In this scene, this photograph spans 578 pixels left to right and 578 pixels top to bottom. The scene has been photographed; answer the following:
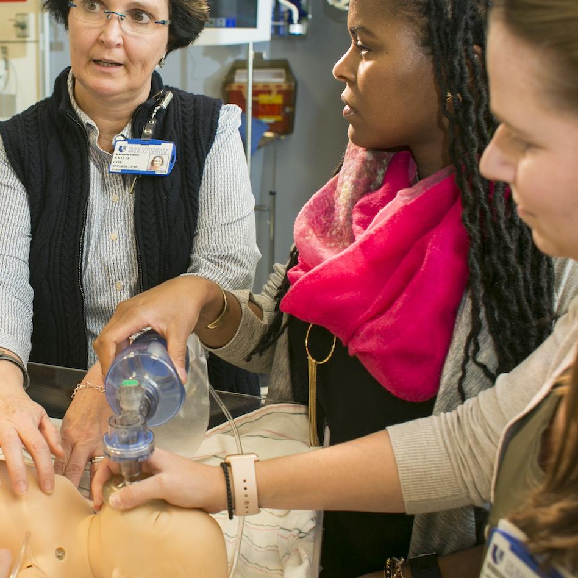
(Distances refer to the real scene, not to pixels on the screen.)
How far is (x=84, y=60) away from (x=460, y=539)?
1259mm

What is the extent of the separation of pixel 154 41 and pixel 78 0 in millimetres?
189

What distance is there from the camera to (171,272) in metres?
1.72

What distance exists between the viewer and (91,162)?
171 centimetres

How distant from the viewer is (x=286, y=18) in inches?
153

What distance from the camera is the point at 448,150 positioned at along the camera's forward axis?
3.80 ft

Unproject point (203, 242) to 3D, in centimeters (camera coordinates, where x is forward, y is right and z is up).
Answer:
(171, -20, 11)

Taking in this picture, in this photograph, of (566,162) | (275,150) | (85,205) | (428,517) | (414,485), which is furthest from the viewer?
(275,150)

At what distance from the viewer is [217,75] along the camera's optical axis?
4.13m

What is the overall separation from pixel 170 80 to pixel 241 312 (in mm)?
2986

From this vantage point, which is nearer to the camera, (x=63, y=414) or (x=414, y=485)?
(x=414, y=485)

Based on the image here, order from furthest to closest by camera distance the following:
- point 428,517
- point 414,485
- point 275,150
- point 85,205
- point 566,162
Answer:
1. point 275,150
2. point 85,205
3. point 428,517
4. point 414,485
5. point 566,162

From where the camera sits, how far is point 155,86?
1.80 meters

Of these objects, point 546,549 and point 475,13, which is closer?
point 546,549

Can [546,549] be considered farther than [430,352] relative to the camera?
No

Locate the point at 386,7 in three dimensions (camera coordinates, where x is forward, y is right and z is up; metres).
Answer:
(1.11, 0.15, 0.43)

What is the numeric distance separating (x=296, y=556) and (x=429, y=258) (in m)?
0.48

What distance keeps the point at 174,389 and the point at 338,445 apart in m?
0.29

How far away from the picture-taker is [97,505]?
1107 mm

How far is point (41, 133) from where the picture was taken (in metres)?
1.70

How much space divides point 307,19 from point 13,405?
10.6ft

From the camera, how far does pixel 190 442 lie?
1.26 metres

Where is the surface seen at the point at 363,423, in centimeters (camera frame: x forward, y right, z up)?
(127, 13, -23)
